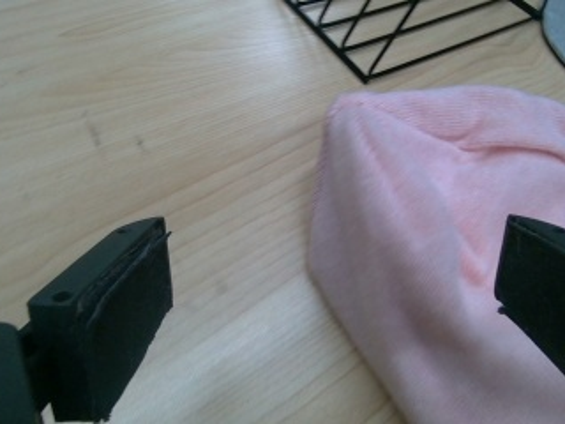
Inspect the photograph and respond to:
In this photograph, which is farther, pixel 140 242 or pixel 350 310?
pixel 350 310

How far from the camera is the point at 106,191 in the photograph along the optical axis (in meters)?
0.20

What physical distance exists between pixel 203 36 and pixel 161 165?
120mm

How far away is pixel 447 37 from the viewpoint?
0.30 m

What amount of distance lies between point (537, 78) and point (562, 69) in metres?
0.03

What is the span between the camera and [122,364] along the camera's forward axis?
0.247 ft

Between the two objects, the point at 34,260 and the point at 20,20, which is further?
the point at 20,20

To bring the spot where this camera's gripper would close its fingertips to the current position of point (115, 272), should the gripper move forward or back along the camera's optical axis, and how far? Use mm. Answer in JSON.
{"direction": "back", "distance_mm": 40}

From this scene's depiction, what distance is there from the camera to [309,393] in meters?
0.16

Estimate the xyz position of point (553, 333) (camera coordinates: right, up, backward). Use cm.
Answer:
(5.7, -2.5, -7.8)

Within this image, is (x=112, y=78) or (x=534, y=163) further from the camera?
(x=112, y=78)

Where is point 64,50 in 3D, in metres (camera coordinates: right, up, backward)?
(-0.148, 0.109, -0.261)

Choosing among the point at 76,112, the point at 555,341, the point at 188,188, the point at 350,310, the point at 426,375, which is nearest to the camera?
the point at 555,341

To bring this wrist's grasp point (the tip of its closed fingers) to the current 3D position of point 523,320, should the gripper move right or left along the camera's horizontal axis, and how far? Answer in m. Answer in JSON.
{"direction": "right", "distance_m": 0.043}

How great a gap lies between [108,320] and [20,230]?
0.16 m

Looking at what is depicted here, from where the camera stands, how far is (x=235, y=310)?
0.18 meters

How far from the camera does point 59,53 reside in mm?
259

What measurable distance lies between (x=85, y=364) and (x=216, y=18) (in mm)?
285

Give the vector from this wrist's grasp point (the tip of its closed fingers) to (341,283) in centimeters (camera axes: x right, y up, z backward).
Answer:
(1.4, -2.5, -6.0)

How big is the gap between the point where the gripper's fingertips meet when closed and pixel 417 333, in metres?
0.07

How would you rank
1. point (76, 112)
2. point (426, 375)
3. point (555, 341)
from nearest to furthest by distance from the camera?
point (555, 341)
point (426, 375)
point (76, 112)

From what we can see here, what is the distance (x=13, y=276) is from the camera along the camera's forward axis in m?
0.18

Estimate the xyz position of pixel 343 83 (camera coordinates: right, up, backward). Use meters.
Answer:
(0.042, 0.088, -0.261)

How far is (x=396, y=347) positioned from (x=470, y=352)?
27mm

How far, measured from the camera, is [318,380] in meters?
0.16

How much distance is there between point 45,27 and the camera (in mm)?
272

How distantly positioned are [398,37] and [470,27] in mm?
68
